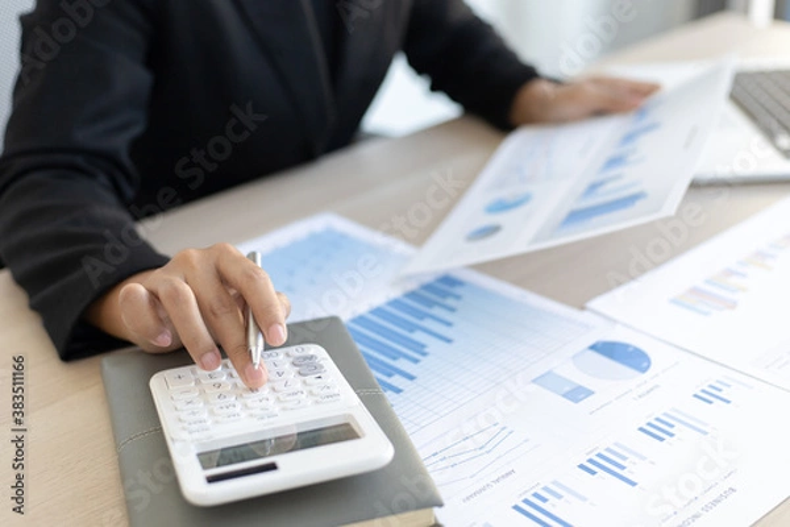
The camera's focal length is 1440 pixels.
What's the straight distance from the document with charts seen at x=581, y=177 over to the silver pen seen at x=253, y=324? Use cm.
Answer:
Approx. 36.2 cm
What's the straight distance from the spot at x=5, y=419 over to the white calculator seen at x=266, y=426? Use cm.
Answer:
Approx. 19.1 cm
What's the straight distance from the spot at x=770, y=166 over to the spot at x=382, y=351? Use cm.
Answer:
Approx. 41.3 cm
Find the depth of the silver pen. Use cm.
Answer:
Approx. 84.5 cm
